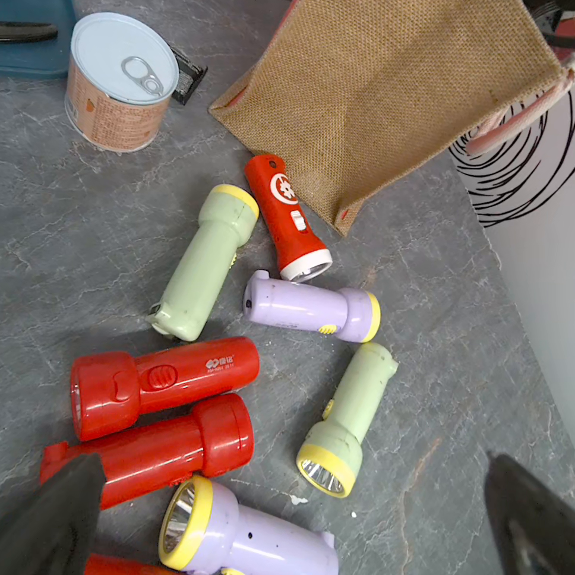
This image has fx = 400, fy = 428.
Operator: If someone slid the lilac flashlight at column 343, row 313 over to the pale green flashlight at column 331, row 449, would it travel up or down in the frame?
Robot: down
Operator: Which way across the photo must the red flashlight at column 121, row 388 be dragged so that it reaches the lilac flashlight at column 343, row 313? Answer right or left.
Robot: right
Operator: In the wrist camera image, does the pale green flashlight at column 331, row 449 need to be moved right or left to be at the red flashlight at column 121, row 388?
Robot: left
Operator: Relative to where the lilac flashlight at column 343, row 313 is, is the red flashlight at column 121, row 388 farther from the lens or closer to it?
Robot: closer
